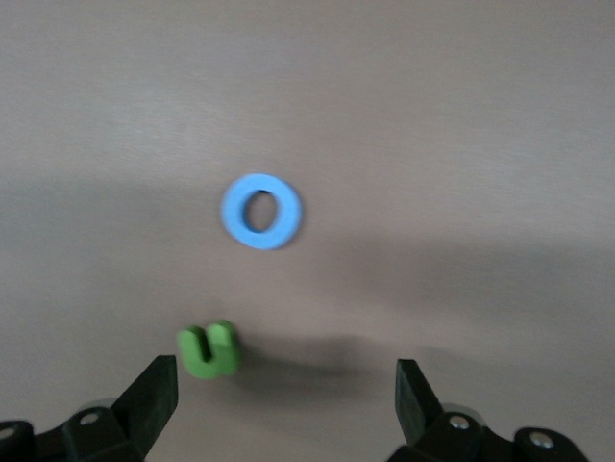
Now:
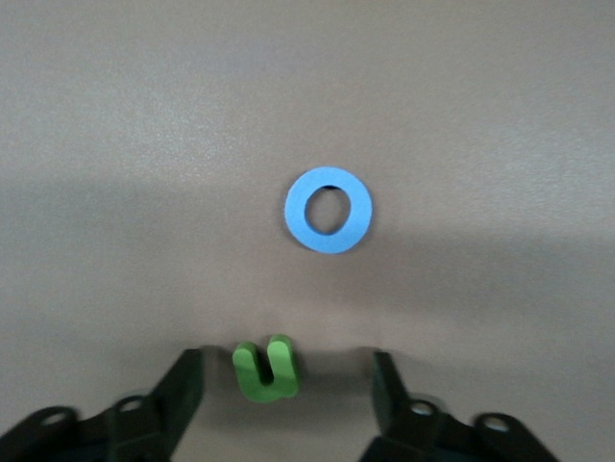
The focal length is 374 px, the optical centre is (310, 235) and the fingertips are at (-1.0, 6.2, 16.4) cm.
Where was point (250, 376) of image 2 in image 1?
[192, 355]
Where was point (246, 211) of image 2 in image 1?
[191, 210]
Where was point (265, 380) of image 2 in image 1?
[206, 358]
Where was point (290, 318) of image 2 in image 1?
[231, 305]
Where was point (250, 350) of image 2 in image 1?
[193, 332]
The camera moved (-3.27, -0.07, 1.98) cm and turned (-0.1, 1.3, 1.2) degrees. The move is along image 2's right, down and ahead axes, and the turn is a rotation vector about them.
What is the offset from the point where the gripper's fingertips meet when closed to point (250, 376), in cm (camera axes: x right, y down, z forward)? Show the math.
Same point in image 1: (192, 355)
Lens distortion: small
Corrected for the turn = (192, 355) rotated by (0.1, -1.3, -1.2) degrees = (185, 358)
Parallax in x = 185 - 250 = -65 px
Pixels from centre = 185 - 310 = -125 px
Depth = (focal length × move right - pixels from centre × move ahead) / parallax = (374 × (-3.27) - (-125) × 1.98) / (-65) = (-1222.98 - (-247.5)) / (-65) = -975.48 / (-65) = 15.0 cm
Right of the camera = (x - centre x) × depth / focal length = (250 - 310) × 15.0 / 374 = -2.4 cm
Down from the camera = (y - centre y) × depth / focal length = (376 - 235) × 15.0 / 374 = 5.7 cm
Offset = (right, down, depth) - fingertips = (-2.4, 5.7, 15.0) - (-1.0, 6.2, 16.4) = (-1.4, -0.5, -1.4) cm
Between the fingers? yes
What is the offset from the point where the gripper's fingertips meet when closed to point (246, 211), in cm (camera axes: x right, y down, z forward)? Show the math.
Same point in image 1: (191, 210)
Lens distortion: small
Corrected for the turn = (191, 210) rotated by (0.1, -1.3, -1.2) degrees = (181, 212)
Parallax in x = 181 - 246 = -65 px
Pixels from centre = 181 - 310 = -129 px
Depth = (focal length × move right - pixels from centre × move ahead) / parallax = (374 × (-3.27) - (-129) × 1.98) / (-65) = (-1222.98 - (-255.42)) / (-65) = -967.56 / (-65) = 14.9 cm
Right of the camera = (x - centre x) × depth / focal length = (246 - 310) × 14.9 / 374 = -2.5 cm
Down from the camera = (y - centre y) × depth / focal length = (211 - 235) × 14.9 / 374 = -1.0 cm
Offset = (right, down, depth) - fingertips = (-2.5, -1.0, 14.9) - (-1.0, 6.2, 16.4) = (-1.5, -7.2, -1.5) cm
Between the fingers? no
